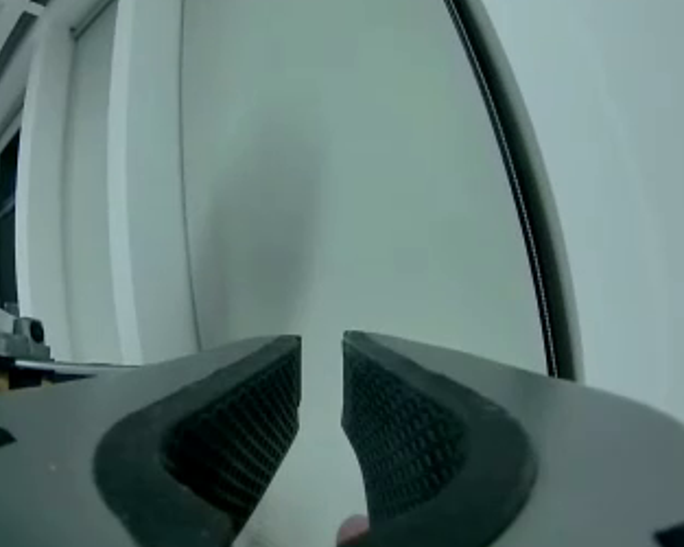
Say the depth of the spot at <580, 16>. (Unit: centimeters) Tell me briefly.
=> From where the picture was taken, the spot at <580, 16> is about 27.1 centimeters away.
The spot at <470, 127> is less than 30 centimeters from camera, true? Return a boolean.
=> False
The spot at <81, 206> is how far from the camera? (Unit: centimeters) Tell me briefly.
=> The range from the camera to the spot at <81, 206> is 106.5 centimeters.
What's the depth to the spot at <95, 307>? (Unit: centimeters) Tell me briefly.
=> In this image, the depth of the spot at <95, 307> is roughly 106.2 centimeters.
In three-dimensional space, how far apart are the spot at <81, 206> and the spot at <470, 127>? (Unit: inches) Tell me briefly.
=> The estimated distance from the spot at <470, 127> to the spot at <81, 206> is 53.9 inches.
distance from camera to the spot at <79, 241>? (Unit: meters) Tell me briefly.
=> The camera is separated from the spot at <79, 241> by 1.086 meters.
